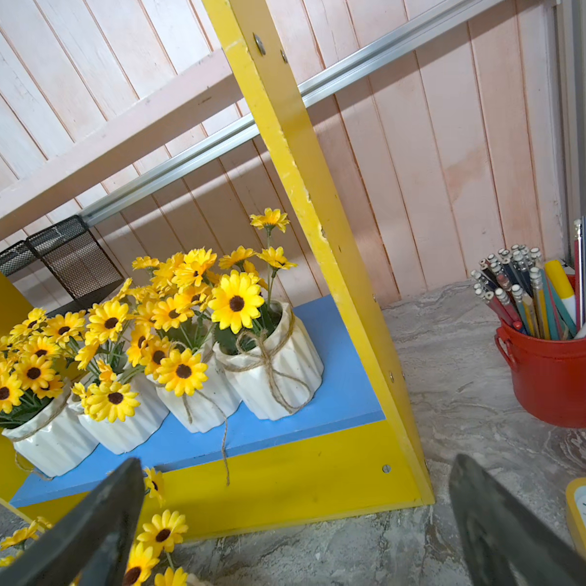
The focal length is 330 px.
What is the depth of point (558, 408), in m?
0.333
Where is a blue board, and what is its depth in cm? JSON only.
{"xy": [345, 406], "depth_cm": 30.4}
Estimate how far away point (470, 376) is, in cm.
43.5
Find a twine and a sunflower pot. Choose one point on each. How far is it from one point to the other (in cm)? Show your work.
Twine: at (267, 355), depth: about 28.8 cm
Sunflower pot: at (277, 393), depth: about 30.1 cm
Offset across the image: about 3.6 cm
Depth offset = 30.1 - 28.8 = 1.3 cm
Straight-line distance = sqrt(offset across the image^2 + depth offset^2) = sqrt(3.6^2 + 1.3^2) = 3.8 cm
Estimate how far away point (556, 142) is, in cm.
47.9
